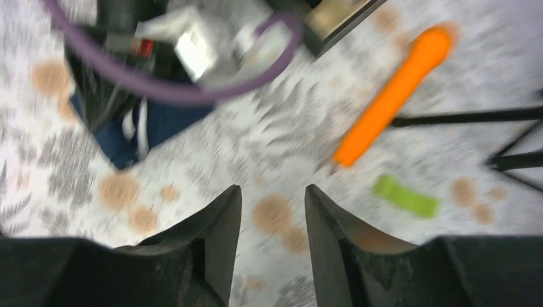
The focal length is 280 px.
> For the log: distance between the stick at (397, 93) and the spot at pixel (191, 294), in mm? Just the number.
343
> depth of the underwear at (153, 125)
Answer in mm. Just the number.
311
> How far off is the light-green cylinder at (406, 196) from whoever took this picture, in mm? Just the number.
352
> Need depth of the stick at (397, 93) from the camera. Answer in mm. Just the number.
339
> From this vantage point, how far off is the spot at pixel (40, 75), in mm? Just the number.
301
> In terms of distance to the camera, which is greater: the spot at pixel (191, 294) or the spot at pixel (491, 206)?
spot at pixel (491, 206)
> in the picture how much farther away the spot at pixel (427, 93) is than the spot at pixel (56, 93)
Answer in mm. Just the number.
84
